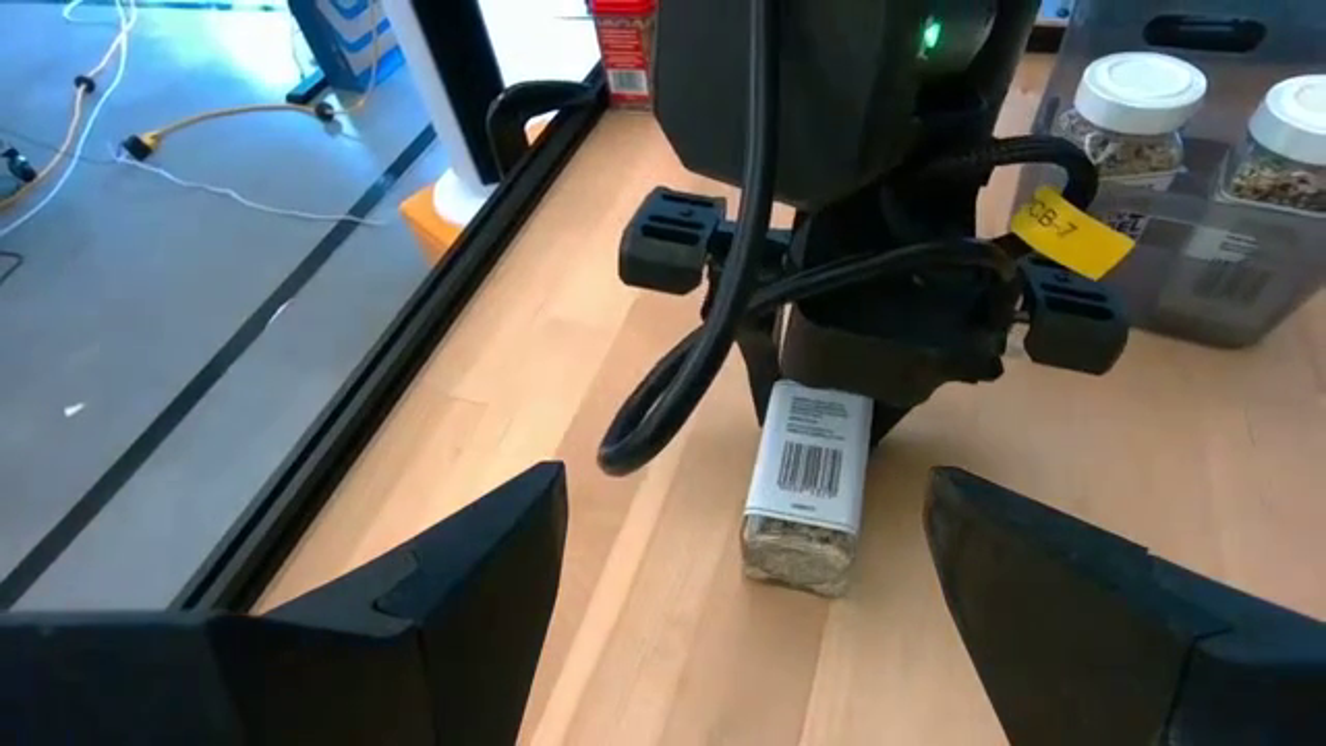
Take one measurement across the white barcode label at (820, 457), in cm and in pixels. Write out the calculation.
Physical size ≈ 4.0 cm
Endpoints: (762, 446), (865, 466)
Size in pixels = √((865 - 762)² + (466 - 446)²) = 105 px
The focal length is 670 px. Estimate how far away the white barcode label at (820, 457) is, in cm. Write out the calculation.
Depth = focal length × physical size / size in pixels = 670 × 4.0 / 105 = 25.5 cm
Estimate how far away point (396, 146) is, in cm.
224.6
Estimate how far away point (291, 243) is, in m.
1.957
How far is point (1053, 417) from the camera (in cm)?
30.9
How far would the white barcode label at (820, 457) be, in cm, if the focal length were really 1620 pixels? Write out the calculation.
Depth = focal length × physical size / size in pixels = 1620 × 4.0 / 105 = 61.7 cm
